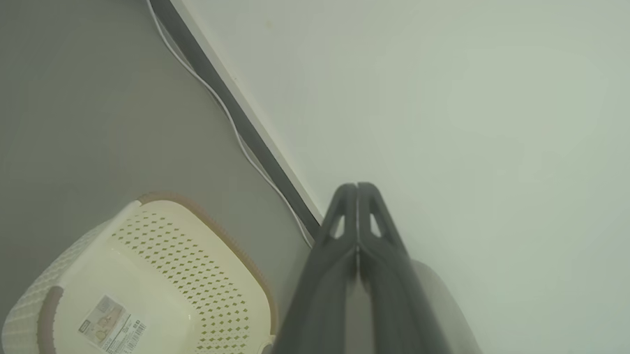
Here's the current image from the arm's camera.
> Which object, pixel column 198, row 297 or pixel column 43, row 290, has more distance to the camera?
Pixel column 198, row 297 is further away.
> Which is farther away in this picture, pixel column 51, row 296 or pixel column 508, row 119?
Pixel column 508, row 119, it's more distant.
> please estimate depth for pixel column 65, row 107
535 millimeters, roughly.
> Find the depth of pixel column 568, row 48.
Approximately 546 millimeters.
